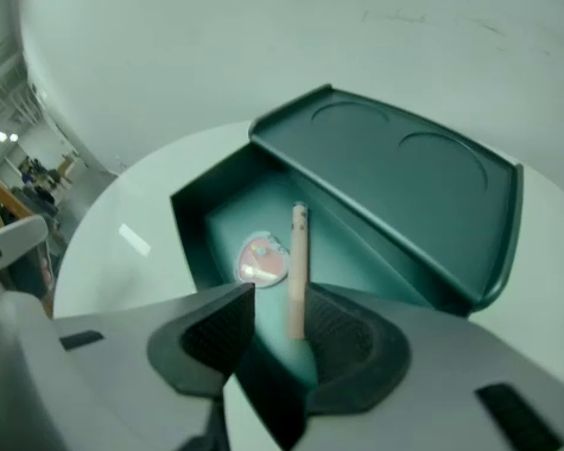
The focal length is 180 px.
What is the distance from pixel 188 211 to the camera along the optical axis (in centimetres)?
19.7

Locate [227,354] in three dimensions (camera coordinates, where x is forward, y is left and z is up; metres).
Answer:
(0.084, 0.028, -0.068)

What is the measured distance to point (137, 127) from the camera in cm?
61.4

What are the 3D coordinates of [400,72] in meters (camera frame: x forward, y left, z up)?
(0.181, -0.183, 0.222)

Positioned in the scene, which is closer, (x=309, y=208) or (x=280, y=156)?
(x=280, y=156)

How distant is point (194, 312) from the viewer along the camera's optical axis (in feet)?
0.220

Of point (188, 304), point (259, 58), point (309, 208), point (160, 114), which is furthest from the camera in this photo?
point (160, 114)

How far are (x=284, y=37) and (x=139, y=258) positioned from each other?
1.343ft

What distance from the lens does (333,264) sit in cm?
15.6

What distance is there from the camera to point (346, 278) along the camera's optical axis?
0.149m

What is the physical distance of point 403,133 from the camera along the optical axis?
134 mm

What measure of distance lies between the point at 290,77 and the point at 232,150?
173mm

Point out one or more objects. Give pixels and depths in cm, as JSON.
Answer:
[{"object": "thin pink makeup stick", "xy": [298, 268], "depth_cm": 15.4}]

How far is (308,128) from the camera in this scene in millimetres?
163

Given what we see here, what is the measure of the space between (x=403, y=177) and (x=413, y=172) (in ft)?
0.037

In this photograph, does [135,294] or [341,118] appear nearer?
[341,118]

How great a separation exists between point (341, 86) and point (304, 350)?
36.2 cm

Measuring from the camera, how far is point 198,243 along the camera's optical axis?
178mm
